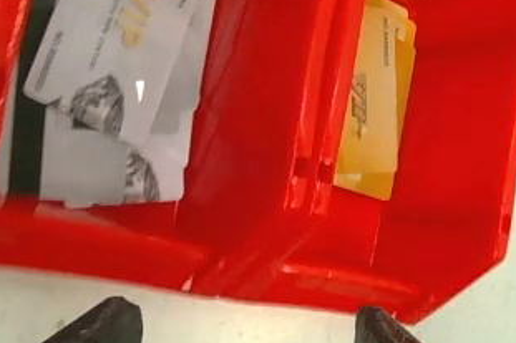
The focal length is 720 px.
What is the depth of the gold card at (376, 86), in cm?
36.4
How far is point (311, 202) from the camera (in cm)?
26.3
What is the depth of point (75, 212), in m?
0.27
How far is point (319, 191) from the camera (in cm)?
26.5
